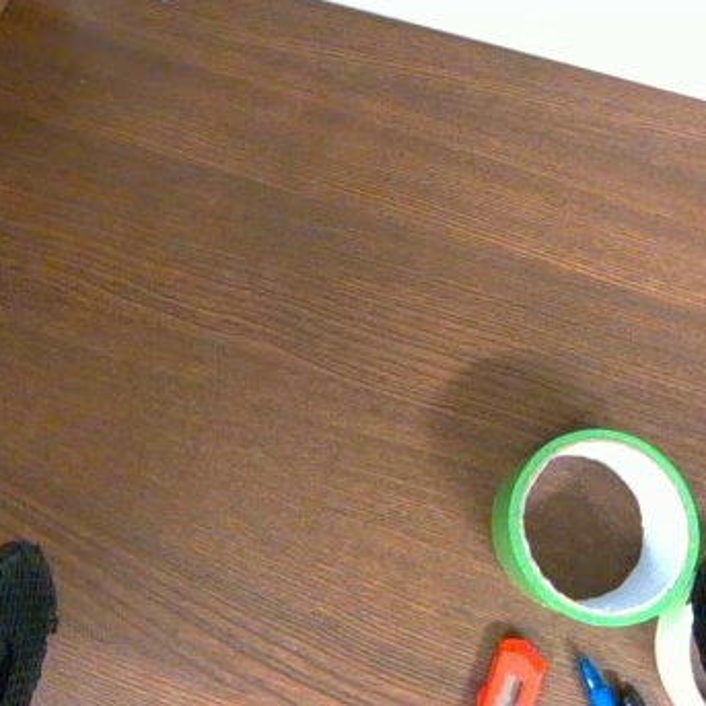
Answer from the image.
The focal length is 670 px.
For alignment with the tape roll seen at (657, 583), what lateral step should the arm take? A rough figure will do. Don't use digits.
right: one hundred thirty-four millimetres
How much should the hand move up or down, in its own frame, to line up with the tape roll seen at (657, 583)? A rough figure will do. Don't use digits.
down: one hundred seventy-four millimetres
